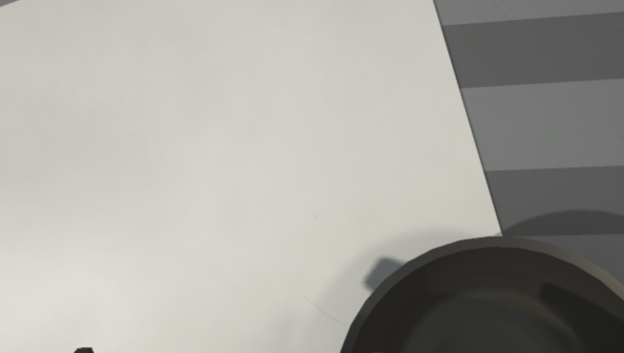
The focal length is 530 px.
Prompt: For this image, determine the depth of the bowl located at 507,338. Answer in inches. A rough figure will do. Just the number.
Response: 7

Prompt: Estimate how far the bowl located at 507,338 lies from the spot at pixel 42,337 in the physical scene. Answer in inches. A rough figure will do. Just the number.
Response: 7

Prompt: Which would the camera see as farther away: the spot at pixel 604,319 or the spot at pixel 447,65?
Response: spot at pixel 447,65

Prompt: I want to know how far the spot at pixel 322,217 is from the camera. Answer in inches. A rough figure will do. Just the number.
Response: 7

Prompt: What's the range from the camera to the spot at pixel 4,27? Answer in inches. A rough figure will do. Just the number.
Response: 9

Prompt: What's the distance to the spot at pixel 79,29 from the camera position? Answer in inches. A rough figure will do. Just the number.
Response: 8

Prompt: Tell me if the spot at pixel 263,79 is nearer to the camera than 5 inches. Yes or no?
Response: No.

